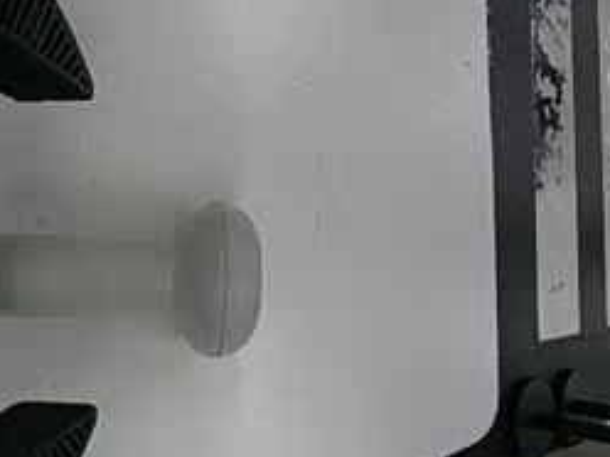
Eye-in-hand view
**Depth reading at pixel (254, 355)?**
About 0.299 meters.

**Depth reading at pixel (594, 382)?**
About 2.512 meters.

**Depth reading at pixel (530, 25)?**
About 2.235 meters.

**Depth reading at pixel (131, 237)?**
About 0.255 meters.

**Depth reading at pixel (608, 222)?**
About 2.720 meters.

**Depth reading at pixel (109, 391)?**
About 0.243 meters.

